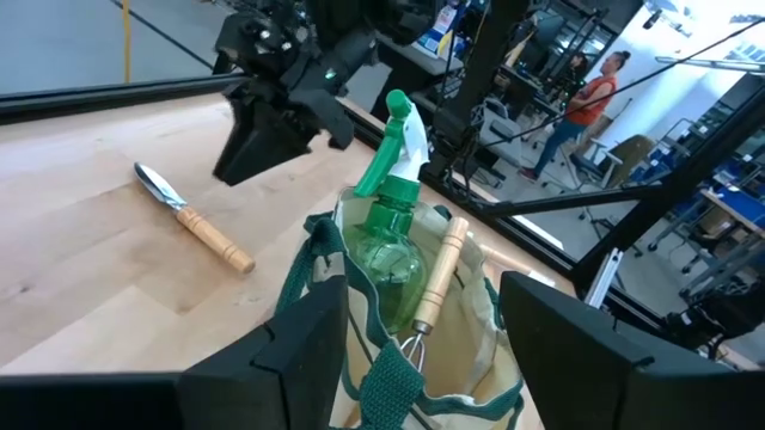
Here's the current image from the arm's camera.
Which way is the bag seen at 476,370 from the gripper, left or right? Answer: right
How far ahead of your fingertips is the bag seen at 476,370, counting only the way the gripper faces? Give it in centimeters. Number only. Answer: 12.1
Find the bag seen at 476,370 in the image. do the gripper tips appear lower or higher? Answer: higher
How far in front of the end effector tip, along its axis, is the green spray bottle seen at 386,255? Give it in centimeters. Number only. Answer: 16.1
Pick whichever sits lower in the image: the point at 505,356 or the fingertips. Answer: the point at 505,356
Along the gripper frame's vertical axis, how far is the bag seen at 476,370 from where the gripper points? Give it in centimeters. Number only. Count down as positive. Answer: 13.6
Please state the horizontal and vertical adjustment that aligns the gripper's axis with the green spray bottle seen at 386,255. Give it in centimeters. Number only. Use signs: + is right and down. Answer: [-1.0, 6.6]
